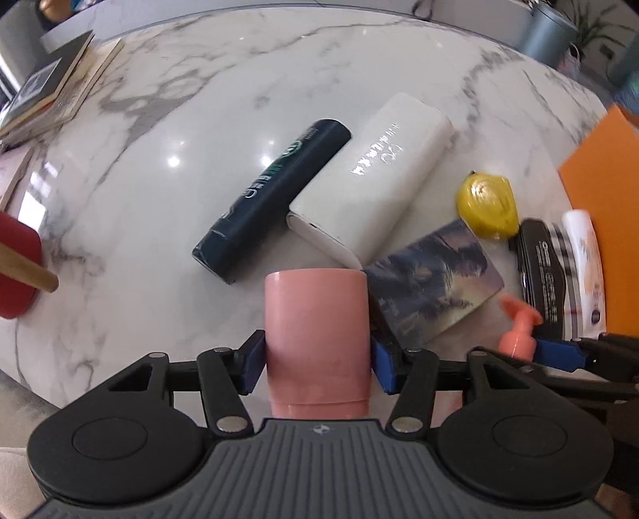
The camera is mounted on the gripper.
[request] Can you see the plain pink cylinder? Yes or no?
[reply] Yes
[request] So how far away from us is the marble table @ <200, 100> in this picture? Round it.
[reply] 25cm
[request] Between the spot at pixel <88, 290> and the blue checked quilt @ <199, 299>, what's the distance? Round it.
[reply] I don't see a blue checked quilt.
